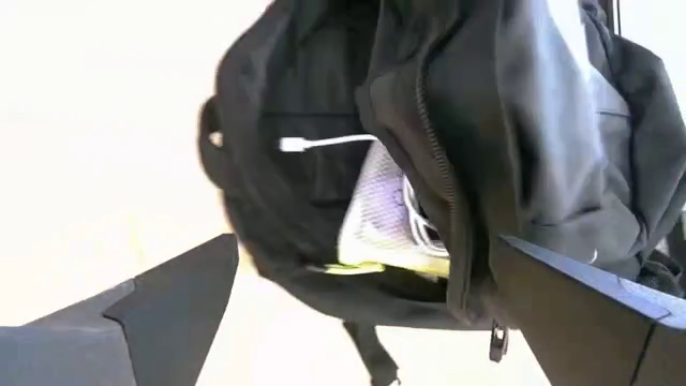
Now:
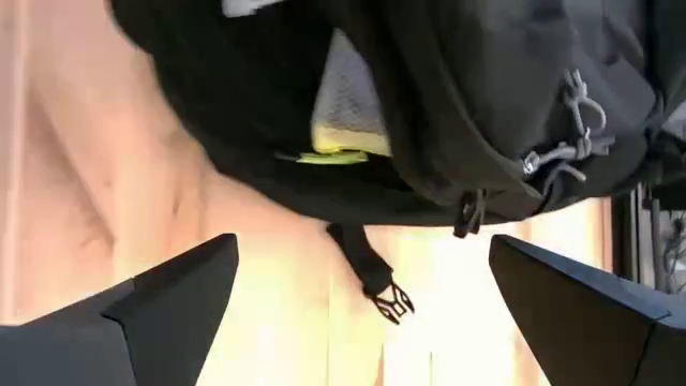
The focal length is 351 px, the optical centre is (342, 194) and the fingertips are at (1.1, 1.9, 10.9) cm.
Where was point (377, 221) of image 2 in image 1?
[388, 323]
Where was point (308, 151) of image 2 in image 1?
[334, 263]
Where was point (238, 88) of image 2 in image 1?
[284, 211]
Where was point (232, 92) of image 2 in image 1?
[278, 214]
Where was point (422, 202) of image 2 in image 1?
[429, 309]
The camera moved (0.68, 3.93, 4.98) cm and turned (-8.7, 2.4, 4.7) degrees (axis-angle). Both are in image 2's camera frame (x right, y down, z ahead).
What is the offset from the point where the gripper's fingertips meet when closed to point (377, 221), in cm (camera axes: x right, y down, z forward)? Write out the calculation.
Match in image 1: (388, 323)
Lens distortion: small
Corrected for the turn = (388, 323) rotated by (8.7, -2.4, -4.7) degrees = (379, 262)
Disparity in y = 262 - 221 = 41 px
Pixels from centre = 262 - 194 = 68 px
Depth = (focal length · move down - pixels from centre · move ahead) / disparity = (351 · 3.93 - 68 · 4.98) / 41 = (1379.43 - 338.64) / 41 = 1040.79 / 41 = 25.4 cm
Right of the camera = (x - centre x) · depth / focal length = (377 - 342) · 25.4 / 351 = 2.5 cm
Down from the camera = (y - centre y) · depth / focal length = (221 - 194) · 25.4 / 351 = 2.0 cm
Offset = (right, down, depth) - fingertips = (2.5, 2.0, 25.4) - (1.1, 1.9, 10.9) = (1.4, 0.1, 14.5) cm
If I closed now, would that point be between the fingertips? no
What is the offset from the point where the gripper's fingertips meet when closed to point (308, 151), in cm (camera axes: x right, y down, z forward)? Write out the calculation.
Match in image 1: (334, 263)
Lens distortion: small
Corrected for the turn = (334, 263) rotated by (8.7, -2.4, -4.7) degrees = (323, 210)
Disparity in y = 210 - 151 = 59 px
Pixels from centre = 210 - 194 = 16 px
Depth = (focal length · move down - pixels from centre · move ahead) / disparity = (351 · 3.93 - 16 · 4.98) / 59 = (1379.43 - 79.68) / 59 = 1299.75 / 59 = 22.0 cm
Right of the camera = (x - centre x) · depth / focal length = (308 - 342) · 22.0 / 351 = -2.1 cm
Down from the camera = (y - centre y) · depth / focal length = (151 - 194) · 22.0 / 351 = -2.7 cm
Offset = (right, down, depth) - fingertips = (-2.1, -2.7, 22.0) - (1.1, 1.9, 10.9) = (-3.2, -4.6, 11.1) cm
If I closed now, would that point be between the fingertips? no
